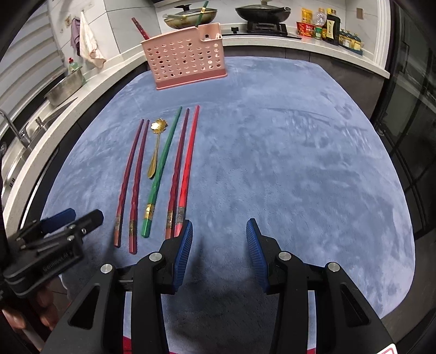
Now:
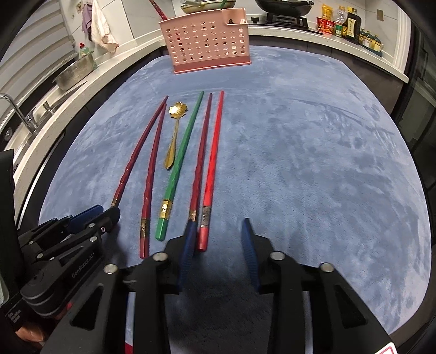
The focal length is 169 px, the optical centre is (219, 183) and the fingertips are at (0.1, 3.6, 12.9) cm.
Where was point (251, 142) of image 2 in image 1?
[220, 151]
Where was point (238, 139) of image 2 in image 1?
[209, 149]
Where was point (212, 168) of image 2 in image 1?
[186, 175]
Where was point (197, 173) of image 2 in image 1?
[174, 180]
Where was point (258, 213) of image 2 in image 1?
[224, 211]
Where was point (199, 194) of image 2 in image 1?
[175, 198]
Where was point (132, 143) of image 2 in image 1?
[120, 158]
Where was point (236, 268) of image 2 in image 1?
[213, 262]
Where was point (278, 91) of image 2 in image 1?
[249, 101]
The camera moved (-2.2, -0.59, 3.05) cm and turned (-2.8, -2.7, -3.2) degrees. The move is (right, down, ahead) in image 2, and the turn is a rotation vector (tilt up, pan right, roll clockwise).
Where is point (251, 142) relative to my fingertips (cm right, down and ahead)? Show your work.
Same point in image 1: (220, 151)
Lens distortion: small
With the camera's turn undone = (220, 151) rotated by (2.8, 2.7, 3.2) degrees = (230, 143)
Shift in x = 230 - 251 = -21 px
Pixels from centre = 230 - 219 = 11 px
Depth = (focal length * move right - pixels from centre * move ahead) / shift = (169 * (-2.2) - 11 * 3.05) / (-21) = (-371.8 - 33.55) / (-21) = -405.35 / (-21) = 19.3 cm
Right of the camera = (x - centre x) * depth / focal length = (251 - 219) * 19.3 / 169 = 3.7 cm
Down from the camera = (y - centre y) * depth / focal length = (142 - 183) * 19.3 / 169 = -4.7 cm
Offset = (right, down, depth) - fingertips = (3.7, -4.7, 19.3) - (0.1, 3.6, 12.9) = (3.6, -8.3, 6.4) cm
Would closing now pinch that exact spot? no
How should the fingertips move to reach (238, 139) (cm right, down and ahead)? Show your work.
Same point in image 1: (209, 149)
Lens distortion: small
With the camera's turn undone = (209, 149) rotated by (2.8, 2.7, 3.2) degrees = (219, 140)
Shift in x = 219 - 238 = -19 px
Pixels from centre = 219 - 219 = 0 px
Depth = (focal length * move right - pixels from centre * move ahead) / shift = (169 * (-2.2) - 0 * 3.05) / (-19) = (-371.8 - 0) / (-19) = -371.8 / (-19) = 19.6 cm
Right of the camera = (x - centre x) * depth / focal length = (238 - 219) * 19.6 / 169 = 2.2 cm
Down from the camera = (y - centre y) * depth / focal length = (139 - 183) * 19.6 / 169 = -5.1 cm
Offset = (right, down, depth) - fingertips = (2.2, -5.1, 19.6) - (0.1, 3.6, 12.9) = (2.1, -8.7, 6.7) cm
Would closing now pinch that exact spot? no
